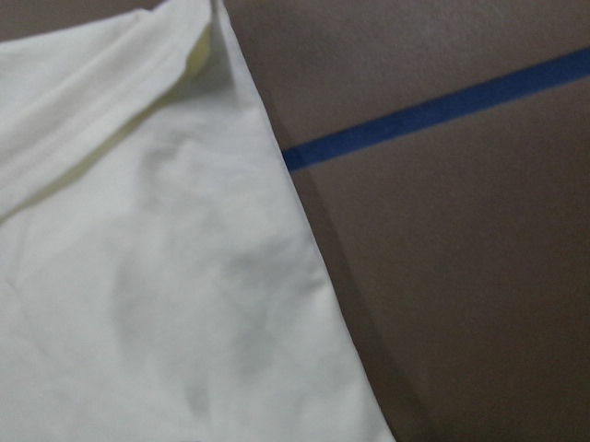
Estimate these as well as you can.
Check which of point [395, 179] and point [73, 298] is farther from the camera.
point [73, 298]
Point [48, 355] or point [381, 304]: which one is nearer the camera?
point [381, 304]
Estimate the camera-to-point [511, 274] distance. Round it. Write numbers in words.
six inches
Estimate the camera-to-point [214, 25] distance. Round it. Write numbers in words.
seven inches
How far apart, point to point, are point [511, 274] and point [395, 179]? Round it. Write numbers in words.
two inches
